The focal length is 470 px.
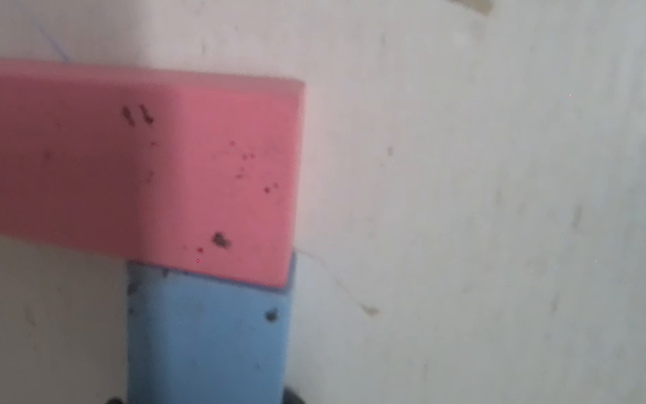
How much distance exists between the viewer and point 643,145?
0.080 metres

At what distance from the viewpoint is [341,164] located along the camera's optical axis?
0.082 meters

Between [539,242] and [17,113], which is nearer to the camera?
[17,113]

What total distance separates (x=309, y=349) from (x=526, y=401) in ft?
0.122

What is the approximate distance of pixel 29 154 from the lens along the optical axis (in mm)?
67

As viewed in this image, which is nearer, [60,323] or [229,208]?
[229,208]

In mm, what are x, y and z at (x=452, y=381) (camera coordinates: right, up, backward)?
(21, -30, -96)

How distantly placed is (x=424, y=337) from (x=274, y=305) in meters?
0.031

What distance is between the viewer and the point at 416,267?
8.9 cm

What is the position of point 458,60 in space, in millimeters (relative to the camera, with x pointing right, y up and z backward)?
(19, 20, -76)

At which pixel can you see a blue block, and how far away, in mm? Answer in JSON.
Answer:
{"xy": [206, 337], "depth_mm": 79}

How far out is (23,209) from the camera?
2.78 inches

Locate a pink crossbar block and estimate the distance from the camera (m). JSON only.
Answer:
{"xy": [123, 166], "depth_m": 0.068}

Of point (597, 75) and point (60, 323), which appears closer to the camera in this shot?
point (597, 75)

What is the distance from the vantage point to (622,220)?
8.4cm

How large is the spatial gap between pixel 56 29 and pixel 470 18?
0.069m

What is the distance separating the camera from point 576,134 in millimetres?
80

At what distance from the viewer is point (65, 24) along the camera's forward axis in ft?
0.242

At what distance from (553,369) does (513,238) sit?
24 millimetres
